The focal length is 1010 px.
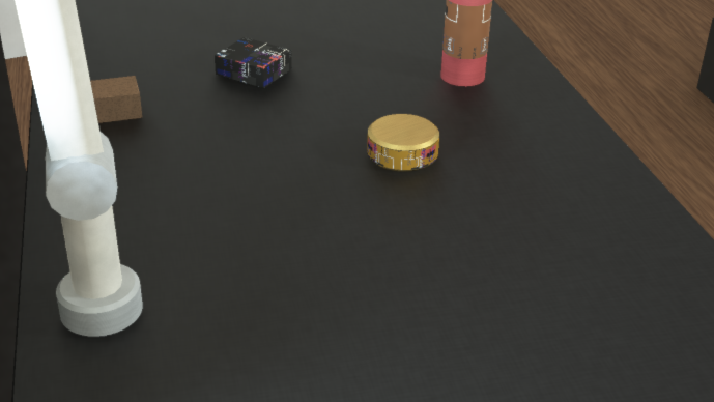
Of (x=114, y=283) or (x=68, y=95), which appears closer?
(x=68, y=95)

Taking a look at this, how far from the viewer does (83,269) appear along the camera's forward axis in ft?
2.96

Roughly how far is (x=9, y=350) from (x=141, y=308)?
73.1 centimetres

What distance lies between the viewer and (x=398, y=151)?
1166 mm

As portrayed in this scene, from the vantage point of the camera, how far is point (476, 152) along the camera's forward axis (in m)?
1.23

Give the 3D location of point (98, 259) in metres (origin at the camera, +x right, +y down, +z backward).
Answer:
(-0.232, 0.053, -0.900)

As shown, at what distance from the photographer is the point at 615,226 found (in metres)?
1.10

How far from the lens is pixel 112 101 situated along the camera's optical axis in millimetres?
1257

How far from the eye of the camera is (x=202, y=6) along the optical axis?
1589 millimetres

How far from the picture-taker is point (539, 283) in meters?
1.01

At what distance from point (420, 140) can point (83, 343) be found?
1.508 feet

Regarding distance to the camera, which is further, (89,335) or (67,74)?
(89,335)

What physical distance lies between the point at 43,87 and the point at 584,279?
554 mm

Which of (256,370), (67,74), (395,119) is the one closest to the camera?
(67,74)

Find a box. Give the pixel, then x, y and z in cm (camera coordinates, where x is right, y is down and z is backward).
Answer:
(253, 62), at (-13.9, -18.6, -135.4)

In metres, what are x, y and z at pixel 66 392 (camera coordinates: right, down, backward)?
(-0.252, 0.166, -0.869)

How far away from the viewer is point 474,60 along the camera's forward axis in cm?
135.3

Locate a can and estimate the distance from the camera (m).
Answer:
(403, 142), 1.172 m

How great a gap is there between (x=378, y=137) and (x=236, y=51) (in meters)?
0.31
